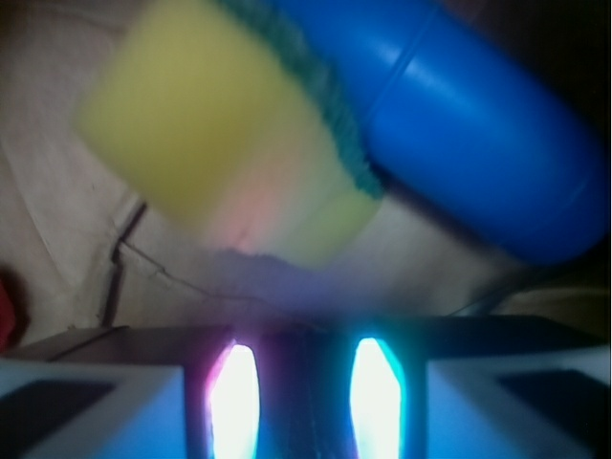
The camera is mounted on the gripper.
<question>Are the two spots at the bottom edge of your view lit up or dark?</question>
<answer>Lit up brightly.</answer>
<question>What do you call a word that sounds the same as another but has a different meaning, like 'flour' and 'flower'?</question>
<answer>It is called a homophone.</answer>
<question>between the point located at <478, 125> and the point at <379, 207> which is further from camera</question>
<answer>point at <379, 207></answer>
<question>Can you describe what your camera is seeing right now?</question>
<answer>A blurry close-up shows a yellow sponge with a green scouring side next to a smooth, rounded blue object on a pale, creased surface, with two brightly glowing spots at the bottom edge.</answer>
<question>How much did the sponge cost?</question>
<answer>Can't tell from the photo.</answer>
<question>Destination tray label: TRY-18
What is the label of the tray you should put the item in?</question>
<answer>The destination tray label is TRY-18.</answer>
